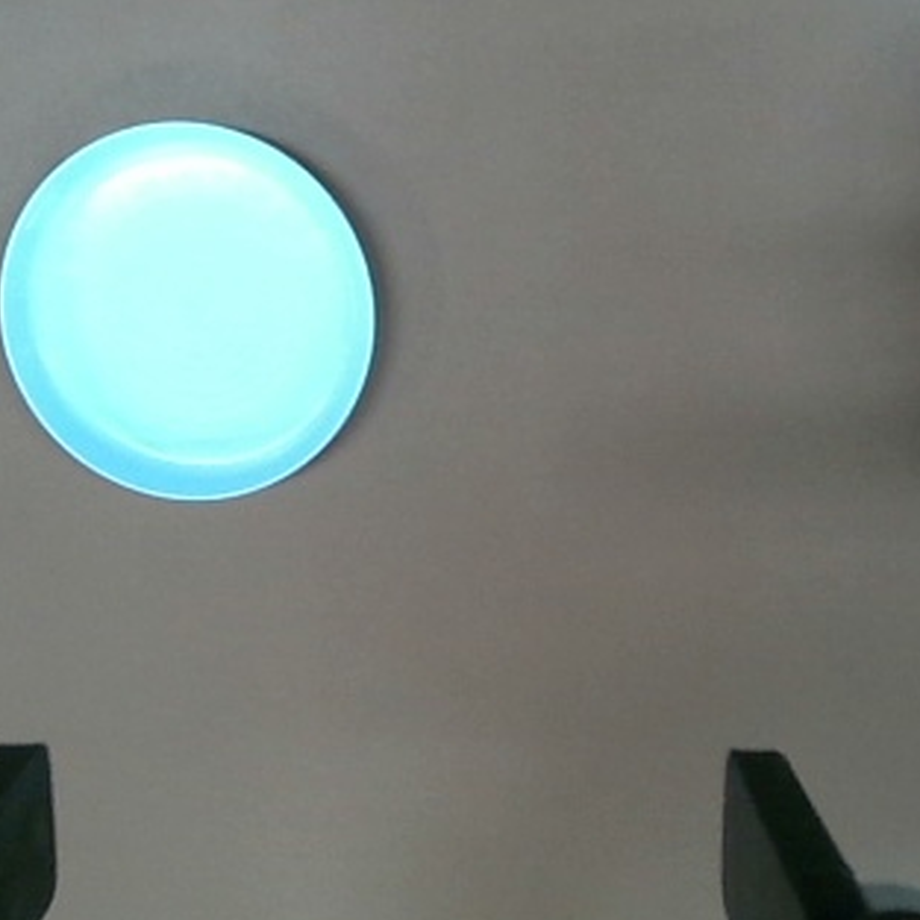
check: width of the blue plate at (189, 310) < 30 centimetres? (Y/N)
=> Y
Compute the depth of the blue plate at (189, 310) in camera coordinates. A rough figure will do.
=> ~56 centimetres
